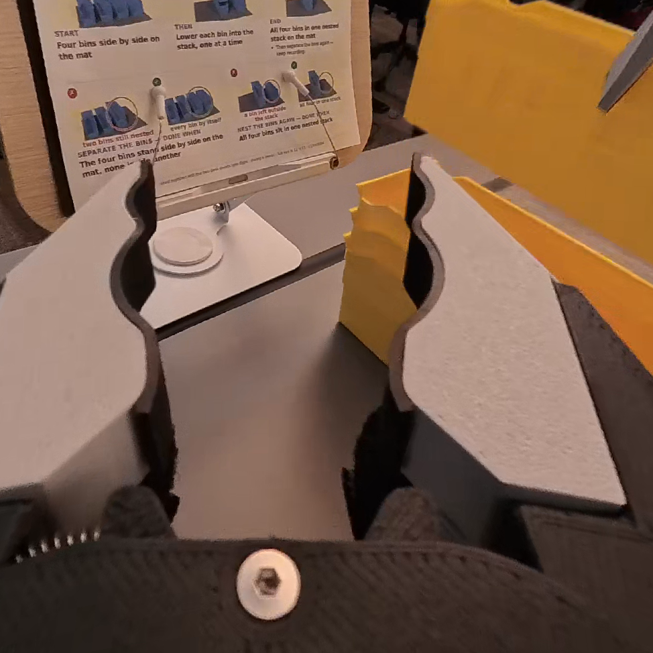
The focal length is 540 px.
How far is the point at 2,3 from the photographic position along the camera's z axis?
0.273 m

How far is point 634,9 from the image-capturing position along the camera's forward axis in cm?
425.9

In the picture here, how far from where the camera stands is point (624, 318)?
0.426 metres

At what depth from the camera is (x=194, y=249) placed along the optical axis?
554mm

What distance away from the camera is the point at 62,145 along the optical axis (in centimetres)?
32.4

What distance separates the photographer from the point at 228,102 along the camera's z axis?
0.399m

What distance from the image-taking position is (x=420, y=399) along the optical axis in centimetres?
7.7

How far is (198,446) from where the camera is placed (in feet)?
1.382

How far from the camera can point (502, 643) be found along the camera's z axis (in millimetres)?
55
